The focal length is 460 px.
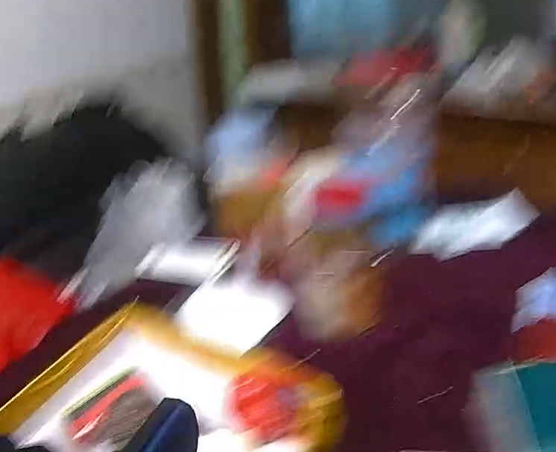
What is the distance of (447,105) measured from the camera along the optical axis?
1.125 m

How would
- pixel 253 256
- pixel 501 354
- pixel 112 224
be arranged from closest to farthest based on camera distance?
pixel 501 354
pixel 253 256
pixel 112 224

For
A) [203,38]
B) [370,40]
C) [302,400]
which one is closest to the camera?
[302,400]

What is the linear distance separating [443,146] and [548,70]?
395 millimetres

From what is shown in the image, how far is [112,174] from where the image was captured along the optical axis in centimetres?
141.6

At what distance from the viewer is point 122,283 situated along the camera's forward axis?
55.0 centimetres

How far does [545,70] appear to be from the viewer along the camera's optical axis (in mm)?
1085

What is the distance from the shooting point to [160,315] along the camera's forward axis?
48.1cm

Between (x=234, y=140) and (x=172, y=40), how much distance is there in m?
1.506

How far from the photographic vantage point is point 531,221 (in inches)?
22.81

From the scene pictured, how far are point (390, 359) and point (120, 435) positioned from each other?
23.3 centimetres

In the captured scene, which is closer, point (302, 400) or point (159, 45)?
point (302, 400)

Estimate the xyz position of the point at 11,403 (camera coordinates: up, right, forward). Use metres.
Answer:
(-0.134, -0.230, 0.313)

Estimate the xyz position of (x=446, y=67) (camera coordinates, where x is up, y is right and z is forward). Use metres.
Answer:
(0.466, 0.461, 1.198)

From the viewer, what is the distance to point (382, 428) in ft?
1.009

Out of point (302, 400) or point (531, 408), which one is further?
point (302, 400)

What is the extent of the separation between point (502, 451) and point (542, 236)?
15.94 inches

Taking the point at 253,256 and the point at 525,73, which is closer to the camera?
the point at 253,256

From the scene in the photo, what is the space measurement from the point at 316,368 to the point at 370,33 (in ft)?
4.351

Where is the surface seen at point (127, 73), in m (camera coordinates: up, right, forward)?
(0.593, -0.617, 1.673)

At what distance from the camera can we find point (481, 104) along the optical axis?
42.35 inches

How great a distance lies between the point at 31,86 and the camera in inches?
53.69

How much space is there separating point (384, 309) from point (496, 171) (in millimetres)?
849
